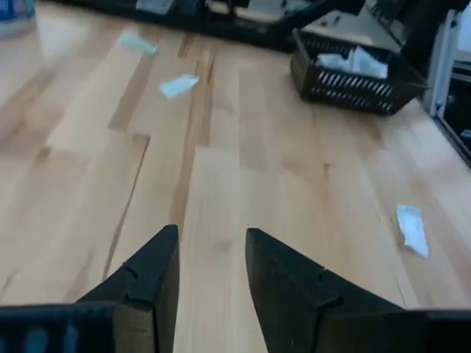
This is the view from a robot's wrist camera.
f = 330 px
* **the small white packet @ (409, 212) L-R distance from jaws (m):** right: 0.195
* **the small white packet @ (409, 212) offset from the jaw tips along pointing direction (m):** 0.177
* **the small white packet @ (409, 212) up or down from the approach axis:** down
